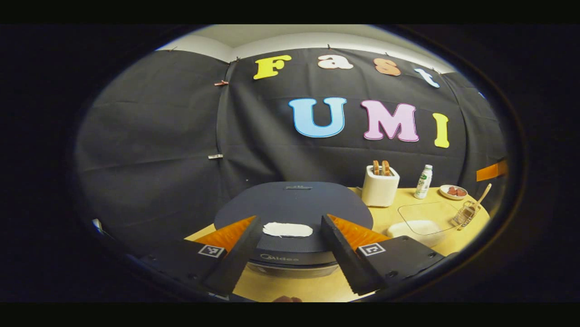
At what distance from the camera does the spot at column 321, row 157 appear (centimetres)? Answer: 85.1 cm, roughly.
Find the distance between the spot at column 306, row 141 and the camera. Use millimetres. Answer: Estimated at 850 mm.
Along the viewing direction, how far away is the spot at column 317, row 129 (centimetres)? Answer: The spot at column 317, row 129 sits about 80.3 cm away.
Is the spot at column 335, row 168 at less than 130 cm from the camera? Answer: yes
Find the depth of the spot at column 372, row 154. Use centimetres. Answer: I'd estimate 75.2 cm.
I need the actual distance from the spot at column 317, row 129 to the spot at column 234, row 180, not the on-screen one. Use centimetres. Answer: It's about 71.8 cm.
